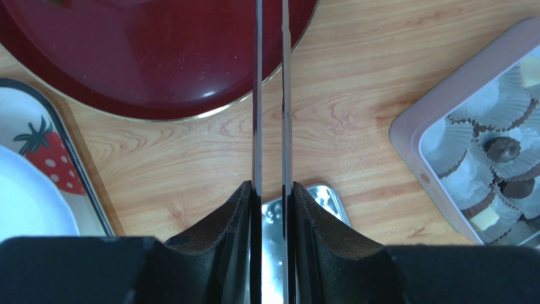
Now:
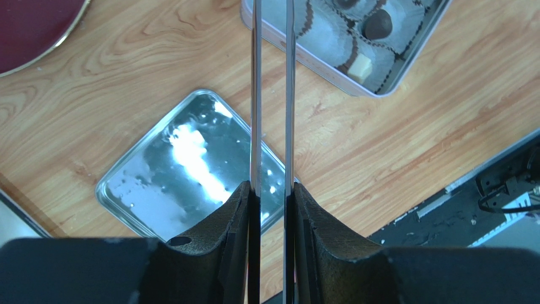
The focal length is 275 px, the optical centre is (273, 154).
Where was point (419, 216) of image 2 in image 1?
out of view
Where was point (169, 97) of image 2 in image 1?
hidden
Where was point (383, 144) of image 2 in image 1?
hidden
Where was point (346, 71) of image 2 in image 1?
[468, 218]
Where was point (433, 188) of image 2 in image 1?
out of view
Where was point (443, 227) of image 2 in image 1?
out of view
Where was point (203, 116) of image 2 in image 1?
hidden
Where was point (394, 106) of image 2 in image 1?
hidden
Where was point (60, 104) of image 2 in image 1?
[187, 152]
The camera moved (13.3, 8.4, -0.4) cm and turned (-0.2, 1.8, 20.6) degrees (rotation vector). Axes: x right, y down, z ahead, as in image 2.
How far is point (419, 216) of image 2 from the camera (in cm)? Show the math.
Same point in image 1: out of view, so can't triangulate
Estimated depth ≈ 40.7 cm
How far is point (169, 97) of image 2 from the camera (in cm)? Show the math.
Same point in image 1: hidden, so can't triangulate
Estimated depth ≈ 30.7 cm
